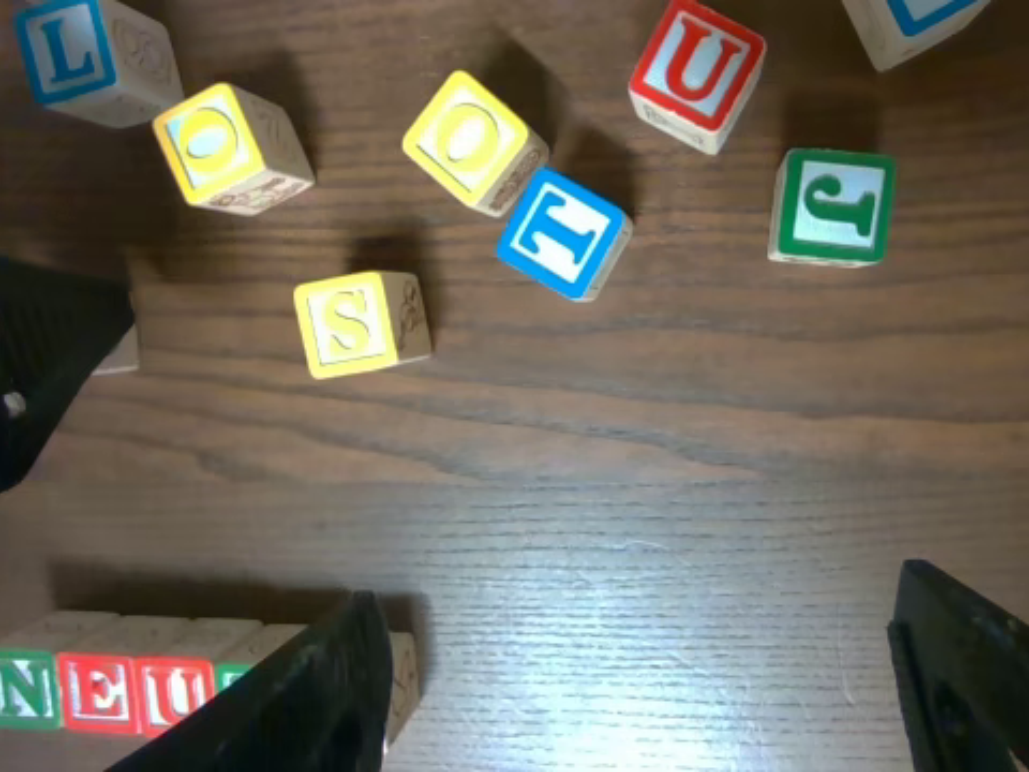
1. Between the wooden cube at (228, 136) and the yellow-topped cube at (361, 309), how far is it? Round it. Reply in plain English.
The distance of the yellow-topped cube at (361, 309) from the wooden cube at (228, 136) is about 3 in.
2. Where along the depth axis is the wooden cube at (228, 136), counting from the camera? Round it. Reply in plain English.
The z-distance from the camera to the wooden cube at (228, 136) is 8 in.
